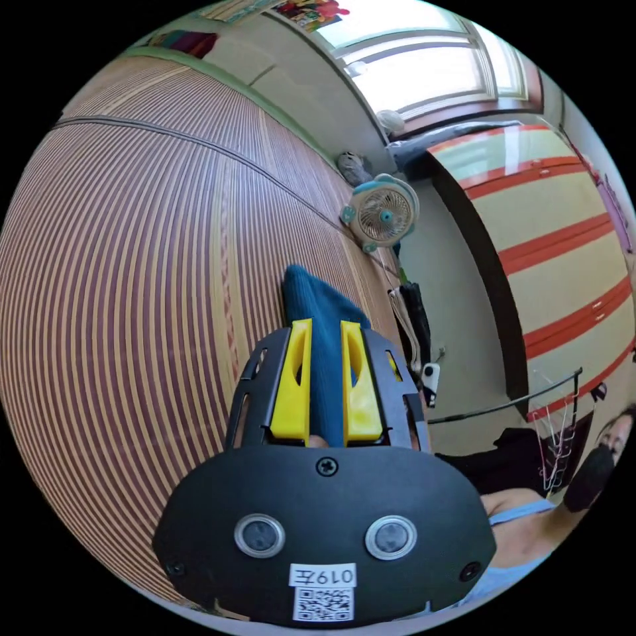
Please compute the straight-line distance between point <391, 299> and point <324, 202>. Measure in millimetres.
Estimated: 679 mm.

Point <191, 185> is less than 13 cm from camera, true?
No.

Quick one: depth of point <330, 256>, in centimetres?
Close to 60.2 cm.

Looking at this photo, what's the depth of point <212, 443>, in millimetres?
The depth is 175 mm.

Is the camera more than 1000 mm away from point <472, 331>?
Yes.

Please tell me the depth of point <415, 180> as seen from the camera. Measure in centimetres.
I'd estimate 163.1 cm.

